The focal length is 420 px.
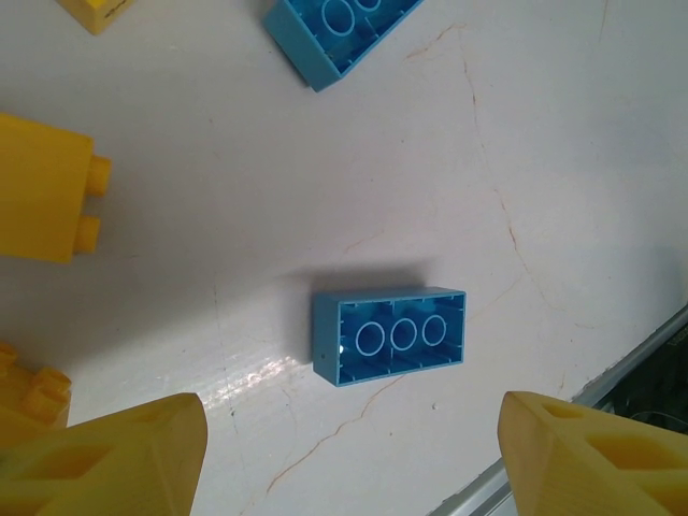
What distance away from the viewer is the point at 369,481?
0.19m

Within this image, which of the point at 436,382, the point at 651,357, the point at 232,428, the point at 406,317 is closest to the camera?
the point at 232,428

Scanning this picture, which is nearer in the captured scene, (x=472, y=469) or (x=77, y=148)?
(x=77, y=148)

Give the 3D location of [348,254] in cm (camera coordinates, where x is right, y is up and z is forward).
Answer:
(0.2, 0.1, 17.8)

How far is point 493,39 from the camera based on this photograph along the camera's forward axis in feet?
0.70

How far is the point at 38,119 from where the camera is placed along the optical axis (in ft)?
0.40

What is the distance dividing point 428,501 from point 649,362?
22.1 centimetres

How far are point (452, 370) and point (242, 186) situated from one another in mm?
137

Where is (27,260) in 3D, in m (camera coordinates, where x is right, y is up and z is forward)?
(-0.093, -0.001, 0.123)

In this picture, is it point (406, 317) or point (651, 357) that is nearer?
point (406, 317)

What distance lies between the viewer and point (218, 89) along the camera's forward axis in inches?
5.81

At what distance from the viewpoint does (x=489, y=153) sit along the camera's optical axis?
218mm

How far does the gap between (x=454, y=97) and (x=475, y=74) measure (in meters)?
0.02

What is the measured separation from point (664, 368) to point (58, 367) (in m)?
0.39

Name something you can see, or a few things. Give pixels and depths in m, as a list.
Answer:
- bench (558, 141): 0.246 m
- blue lego (393, 337): 0.174 m

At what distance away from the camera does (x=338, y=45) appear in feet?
0.49

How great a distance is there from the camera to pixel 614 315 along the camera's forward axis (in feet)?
0.95

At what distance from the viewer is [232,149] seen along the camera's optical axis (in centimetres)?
15.1
